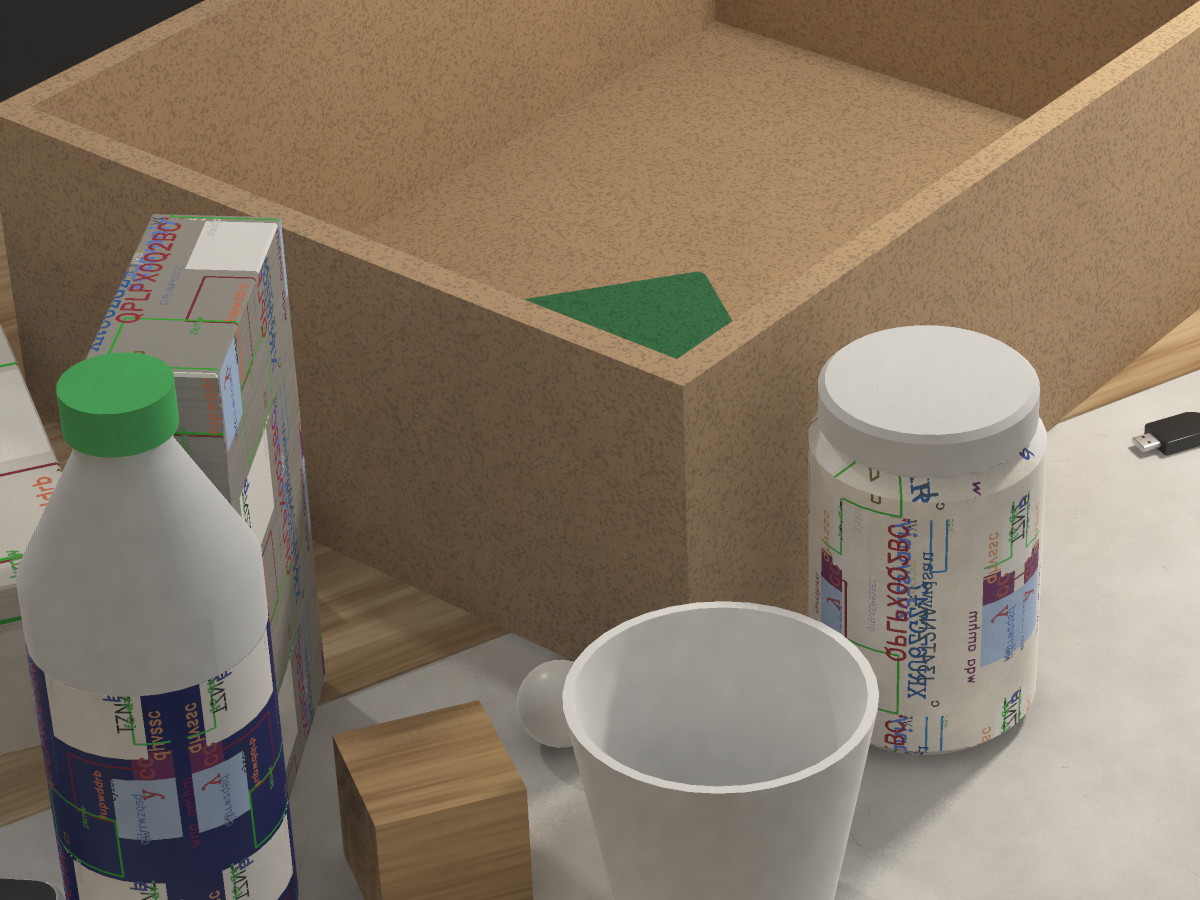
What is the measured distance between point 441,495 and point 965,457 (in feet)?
0.627

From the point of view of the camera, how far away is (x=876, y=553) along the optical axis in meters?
0.971

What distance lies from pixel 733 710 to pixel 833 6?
19.85 inches

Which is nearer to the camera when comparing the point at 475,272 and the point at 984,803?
the point at 984,803

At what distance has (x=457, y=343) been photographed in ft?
3.360

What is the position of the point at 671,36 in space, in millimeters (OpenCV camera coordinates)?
(30, -175, 1415)

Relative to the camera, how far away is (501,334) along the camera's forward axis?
3.310 ft

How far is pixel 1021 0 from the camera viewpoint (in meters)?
1.324

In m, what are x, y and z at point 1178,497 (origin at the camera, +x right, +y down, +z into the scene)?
(0.195, 0.016, 1.126)

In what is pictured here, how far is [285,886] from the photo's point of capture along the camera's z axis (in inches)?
36.59

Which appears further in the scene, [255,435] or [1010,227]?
[1010,227]

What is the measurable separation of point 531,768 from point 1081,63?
44.7 centimetres

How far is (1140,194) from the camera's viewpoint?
1158 mm

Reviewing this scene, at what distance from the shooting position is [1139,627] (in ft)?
3.493

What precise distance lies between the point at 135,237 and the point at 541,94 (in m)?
0.290

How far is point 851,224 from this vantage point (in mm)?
1283

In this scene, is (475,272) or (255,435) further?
(475,272)
